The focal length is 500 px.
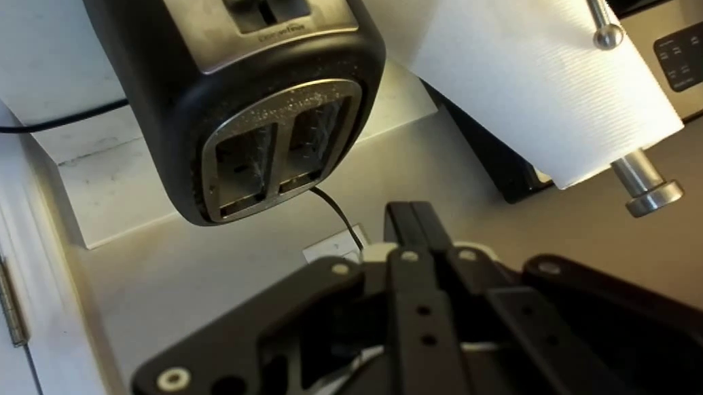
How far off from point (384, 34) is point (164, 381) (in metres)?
0.430

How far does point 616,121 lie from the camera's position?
369mm

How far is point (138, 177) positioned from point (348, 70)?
0.396 m

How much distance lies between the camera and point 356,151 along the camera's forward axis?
65.7cm

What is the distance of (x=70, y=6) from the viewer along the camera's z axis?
0.377 meters

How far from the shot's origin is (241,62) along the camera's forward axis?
24.0cm

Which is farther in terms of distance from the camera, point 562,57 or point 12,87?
point 12,87

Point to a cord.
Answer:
(18, 129)

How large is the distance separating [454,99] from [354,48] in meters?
0.208

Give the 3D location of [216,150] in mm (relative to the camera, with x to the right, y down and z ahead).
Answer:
(-84, -29, 303)

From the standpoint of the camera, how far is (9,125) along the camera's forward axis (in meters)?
0.582

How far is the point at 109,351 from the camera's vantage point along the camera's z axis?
528 mm

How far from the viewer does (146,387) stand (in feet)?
0.269

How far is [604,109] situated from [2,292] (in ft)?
1.961

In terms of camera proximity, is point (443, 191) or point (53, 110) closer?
point (53, 110)

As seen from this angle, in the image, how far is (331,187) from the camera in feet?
2.076

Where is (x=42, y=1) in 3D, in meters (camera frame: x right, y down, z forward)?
(-0.232, -0.148, 0.361)

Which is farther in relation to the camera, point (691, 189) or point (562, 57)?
point (691, 189)
